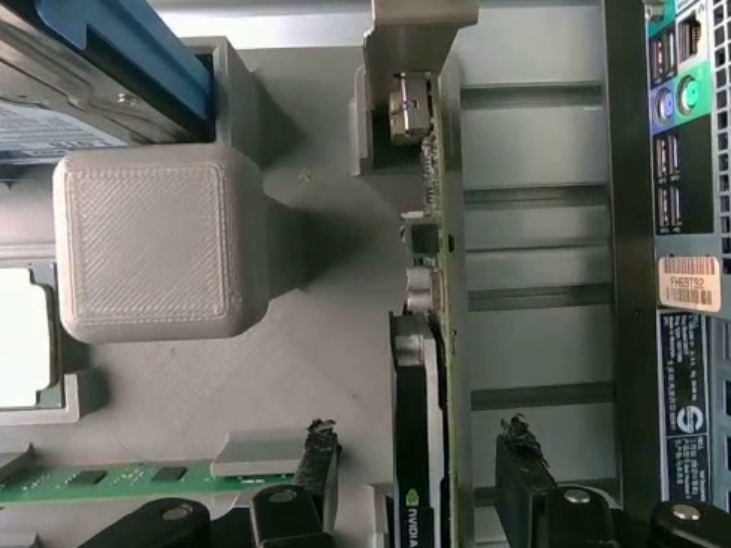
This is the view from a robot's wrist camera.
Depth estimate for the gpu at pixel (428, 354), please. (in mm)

152 mm

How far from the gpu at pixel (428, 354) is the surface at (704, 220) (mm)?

102 mm

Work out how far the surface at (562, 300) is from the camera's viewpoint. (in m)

0.231 m

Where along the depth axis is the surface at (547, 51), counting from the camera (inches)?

8.9 in

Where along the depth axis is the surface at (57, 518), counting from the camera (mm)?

230 mm

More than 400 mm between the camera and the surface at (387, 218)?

no

